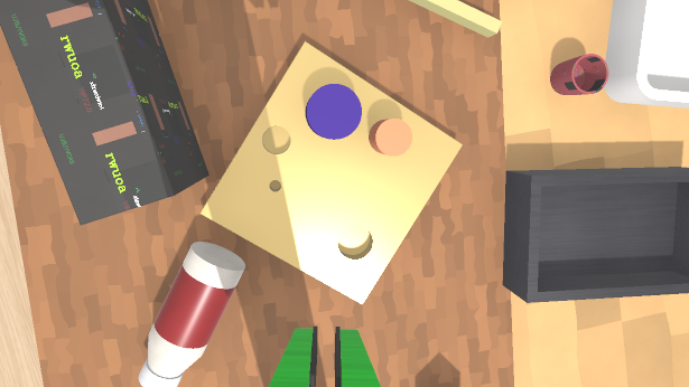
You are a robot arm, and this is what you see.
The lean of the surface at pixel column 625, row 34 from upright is 0 deg.
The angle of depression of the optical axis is 78 deg.
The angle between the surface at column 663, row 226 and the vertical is 90 deg.
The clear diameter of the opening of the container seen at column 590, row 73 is 3cm.
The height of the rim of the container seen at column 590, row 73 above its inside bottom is 2cm.
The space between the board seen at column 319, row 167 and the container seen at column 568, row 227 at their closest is 5cm.
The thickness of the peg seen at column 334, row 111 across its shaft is 4cm.
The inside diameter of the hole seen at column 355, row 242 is 3cm.
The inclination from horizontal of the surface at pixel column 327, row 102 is 0 deg.
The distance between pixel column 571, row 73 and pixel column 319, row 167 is 21cm.
